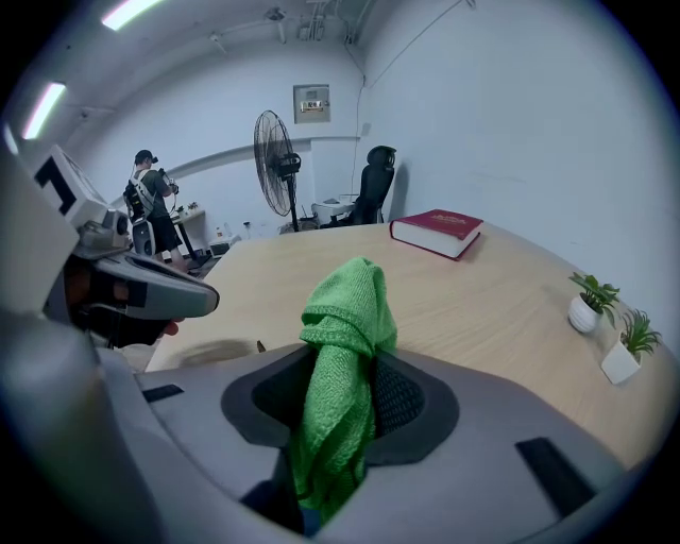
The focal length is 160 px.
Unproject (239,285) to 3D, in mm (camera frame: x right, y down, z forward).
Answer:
(-176, 31, 249)

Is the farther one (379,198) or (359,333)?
(379,198)

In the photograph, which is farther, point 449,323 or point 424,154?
point 424,154

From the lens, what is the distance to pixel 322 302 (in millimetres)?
100

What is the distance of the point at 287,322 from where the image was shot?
18.0 centimetres

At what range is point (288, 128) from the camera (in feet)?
5.340

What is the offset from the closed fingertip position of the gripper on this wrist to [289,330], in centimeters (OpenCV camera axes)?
(-5.2, 1.8, 6.2)

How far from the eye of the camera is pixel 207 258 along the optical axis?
2.111 metres

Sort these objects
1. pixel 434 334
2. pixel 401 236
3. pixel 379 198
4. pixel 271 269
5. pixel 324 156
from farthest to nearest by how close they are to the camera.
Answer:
pixel 324 156
pixel 379 198
pixel 401 236
pixel 271 269
pixel 434 334

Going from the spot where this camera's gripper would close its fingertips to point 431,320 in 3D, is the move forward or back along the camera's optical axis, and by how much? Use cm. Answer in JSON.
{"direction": "forward", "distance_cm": 6.4}

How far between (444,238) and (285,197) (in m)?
1.234

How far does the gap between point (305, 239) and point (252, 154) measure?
226.5cm

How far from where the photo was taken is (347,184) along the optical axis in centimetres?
210.3

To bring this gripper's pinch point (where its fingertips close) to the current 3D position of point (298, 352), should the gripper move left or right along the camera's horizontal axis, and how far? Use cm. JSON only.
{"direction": "left", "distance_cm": 1.9}

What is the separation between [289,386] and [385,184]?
1.469 meters

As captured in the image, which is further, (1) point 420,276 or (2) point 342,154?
(2) point 342,154

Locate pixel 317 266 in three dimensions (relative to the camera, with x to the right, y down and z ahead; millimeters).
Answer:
(-46, -2, 294)

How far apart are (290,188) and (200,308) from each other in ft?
4.146

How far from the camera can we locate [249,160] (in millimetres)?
1793

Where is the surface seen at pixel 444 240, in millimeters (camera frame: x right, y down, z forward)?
(204, -53, 291)

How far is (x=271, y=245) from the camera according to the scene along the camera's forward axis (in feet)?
1.301

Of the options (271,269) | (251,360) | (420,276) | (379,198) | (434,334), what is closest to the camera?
(251,360)

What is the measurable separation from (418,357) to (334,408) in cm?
5.0

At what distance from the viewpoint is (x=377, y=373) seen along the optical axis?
3.20 inches

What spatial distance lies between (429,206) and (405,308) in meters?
1.124

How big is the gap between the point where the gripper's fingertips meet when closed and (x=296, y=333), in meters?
0.075

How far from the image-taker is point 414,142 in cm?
101.9
